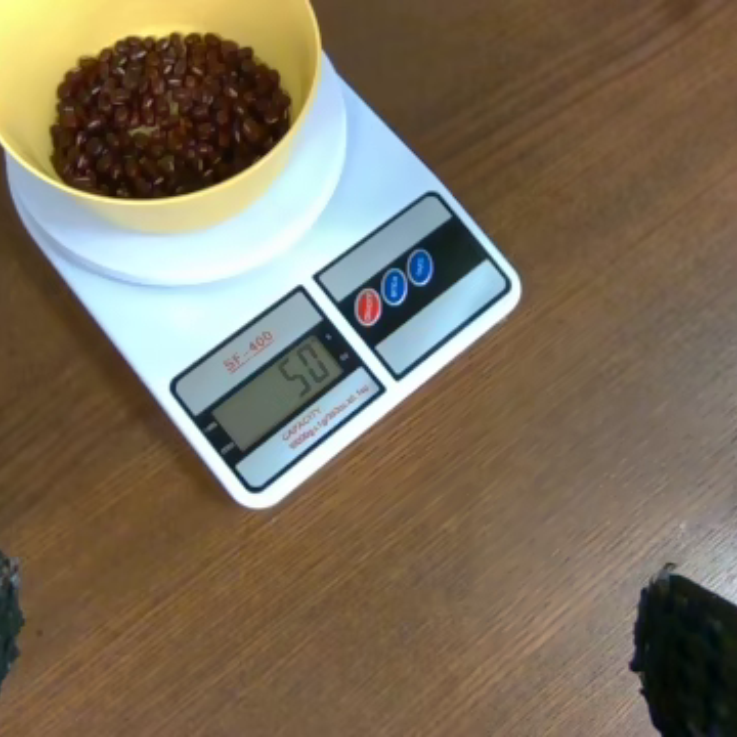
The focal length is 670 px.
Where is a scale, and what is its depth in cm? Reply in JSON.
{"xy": [144, 258], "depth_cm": 26.2}
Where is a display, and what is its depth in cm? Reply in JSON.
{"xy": [277, 389], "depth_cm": 26.7}
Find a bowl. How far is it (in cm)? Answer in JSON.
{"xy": [175, 205], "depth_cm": 21.8}
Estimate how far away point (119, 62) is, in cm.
27.3
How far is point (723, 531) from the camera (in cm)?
27.8
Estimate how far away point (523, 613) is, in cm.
26.5
